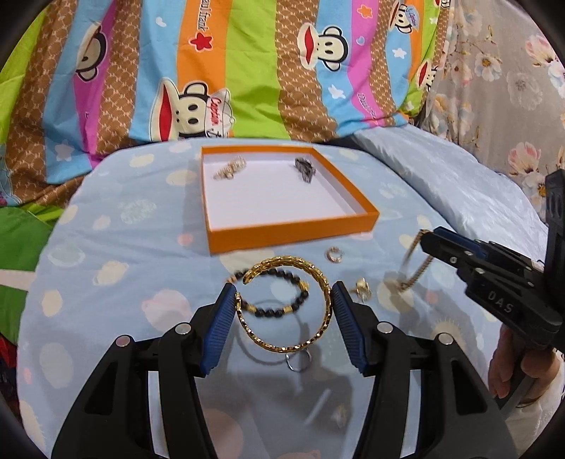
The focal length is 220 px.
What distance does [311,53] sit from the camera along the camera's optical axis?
518 millimetres

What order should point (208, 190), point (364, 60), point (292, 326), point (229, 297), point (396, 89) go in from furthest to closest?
point (396, 89), point (364, 60), point (208, 190), point (292, 326), point (229, 297)

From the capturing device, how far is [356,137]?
1.796 feet

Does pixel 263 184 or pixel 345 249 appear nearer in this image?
pixel 345 249

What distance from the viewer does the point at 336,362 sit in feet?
0.485

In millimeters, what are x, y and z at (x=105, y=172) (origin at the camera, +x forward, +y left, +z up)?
(285, 319, 103)

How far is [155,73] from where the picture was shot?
35.1 centimetres

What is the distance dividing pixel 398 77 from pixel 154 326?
1067 millimetres

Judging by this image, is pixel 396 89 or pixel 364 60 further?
pixel 396 89

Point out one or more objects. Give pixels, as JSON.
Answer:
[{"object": "black bead bracelet", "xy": [278, 296]}]

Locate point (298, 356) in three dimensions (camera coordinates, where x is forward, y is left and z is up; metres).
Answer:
(0.149, -0.013, -0.099)

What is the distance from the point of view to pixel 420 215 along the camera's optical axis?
0.336m

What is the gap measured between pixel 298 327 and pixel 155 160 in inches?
13.96

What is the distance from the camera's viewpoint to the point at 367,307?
0.087 meters

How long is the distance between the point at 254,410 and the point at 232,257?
142 millimetres

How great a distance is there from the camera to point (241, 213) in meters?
0.260

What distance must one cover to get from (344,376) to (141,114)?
0.609 meters

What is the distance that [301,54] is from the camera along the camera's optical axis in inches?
19.67
